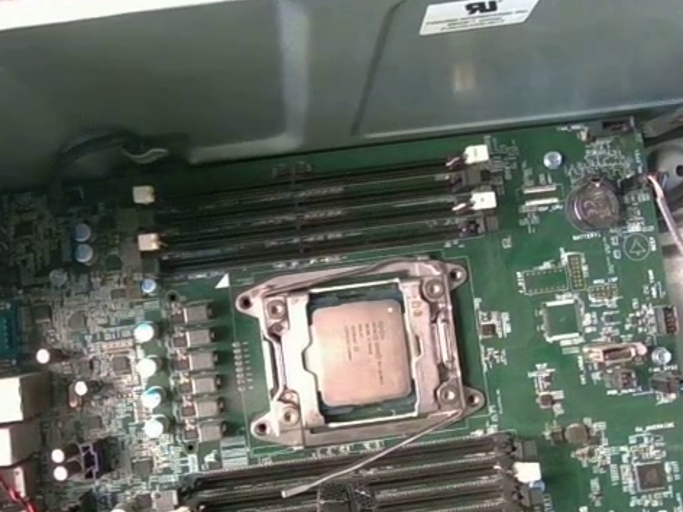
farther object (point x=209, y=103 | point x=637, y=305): Point x=637, y=305
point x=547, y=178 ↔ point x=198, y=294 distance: 6.6 inches
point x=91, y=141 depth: 8.3 inches
